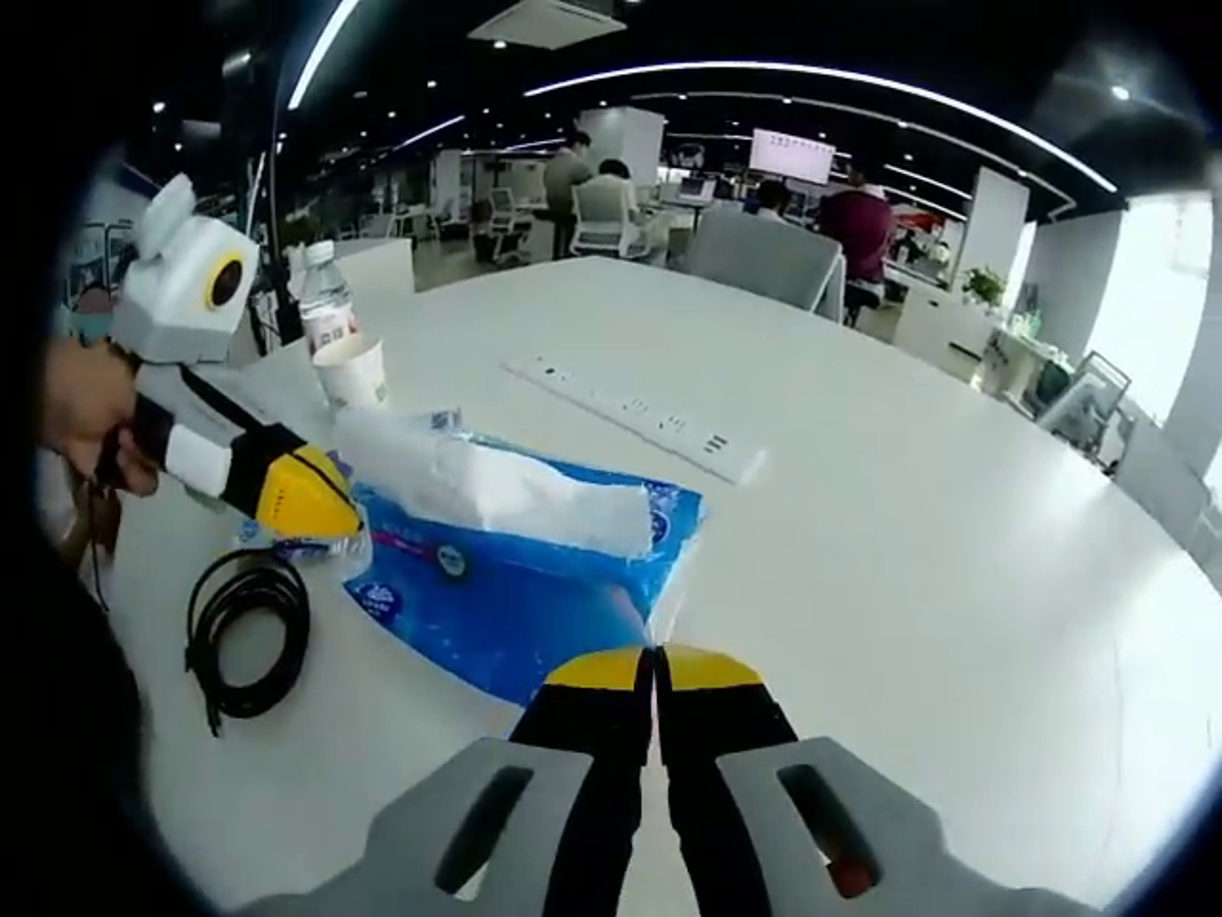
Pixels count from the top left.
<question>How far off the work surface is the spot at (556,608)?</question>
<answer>Its height is 8.0 cm.</answer>
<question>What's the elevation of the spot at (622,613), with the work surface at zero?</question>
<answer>It's 8.3 cm up.</answer>
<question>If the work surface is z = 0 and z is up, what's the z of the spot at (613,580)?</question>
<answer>It's 9.3 cm up.</answer>
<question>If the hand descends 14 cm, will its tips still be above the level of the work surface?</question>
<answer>no</answer>
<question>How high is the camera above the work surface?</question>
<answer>It's 19.7 cm up.</answer>
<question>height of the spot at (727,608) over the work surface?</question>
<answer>It's 0.0 cm up.</answer>
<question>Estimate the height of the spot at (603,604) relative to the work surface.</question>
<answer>It's 8.5 cm up.</answer>
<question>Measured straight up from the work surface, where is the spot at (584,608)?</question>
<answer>It's 8.2 cm up.</answer>
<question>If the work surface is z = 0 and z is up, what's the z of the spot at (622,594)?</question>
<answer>Its height is 8.9 cm.</answer>
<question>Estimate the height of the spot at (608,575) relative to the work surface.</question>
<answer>It's 9.4 cm up.</answer>
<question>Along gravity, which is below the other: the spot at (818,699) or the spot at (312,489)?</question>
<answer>The spot at (818,699) is lower.</answer>
